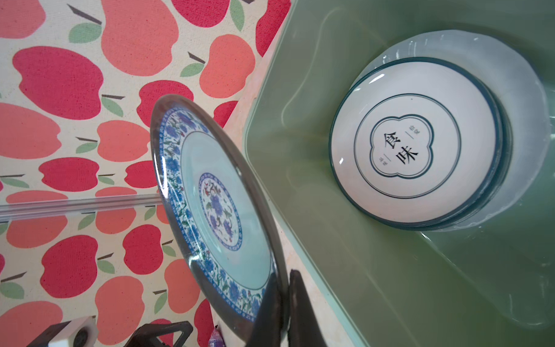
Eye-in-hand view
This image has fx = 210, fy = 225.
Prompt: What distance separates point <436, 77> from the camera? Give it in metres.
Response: Approximately 0.208 metres.

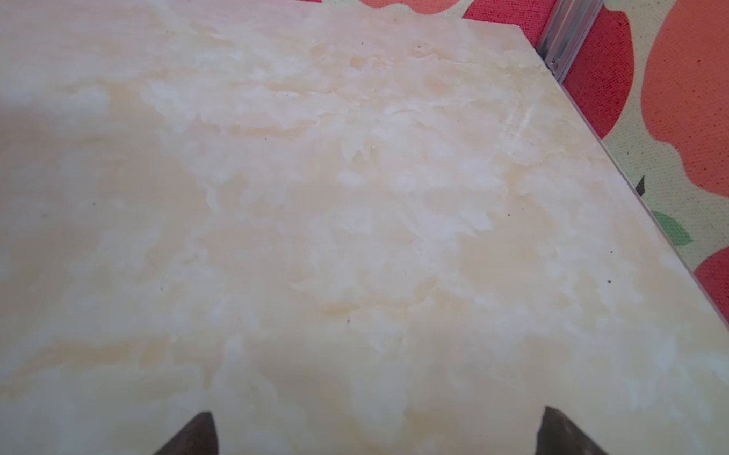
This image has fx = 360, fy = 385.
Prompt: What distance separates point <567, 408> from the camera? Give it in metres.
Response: Approximately 0.161 metres.

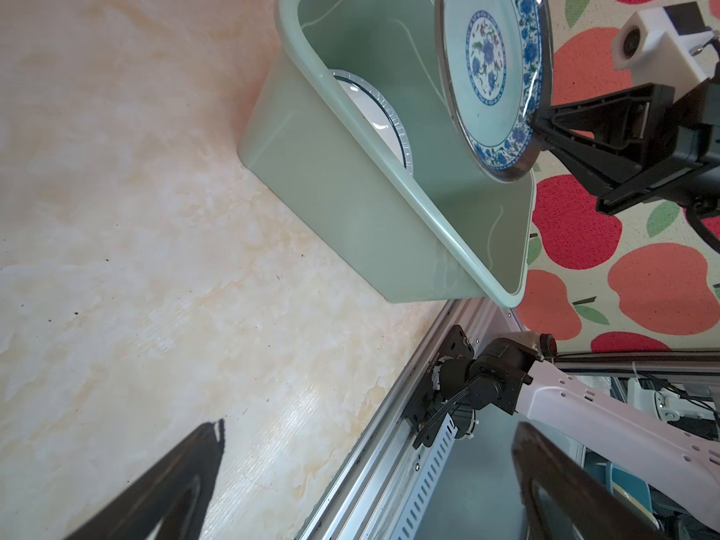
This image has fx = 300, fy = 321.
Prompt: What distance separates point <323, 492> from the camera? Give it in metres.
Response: Approximately 0.354 metres.

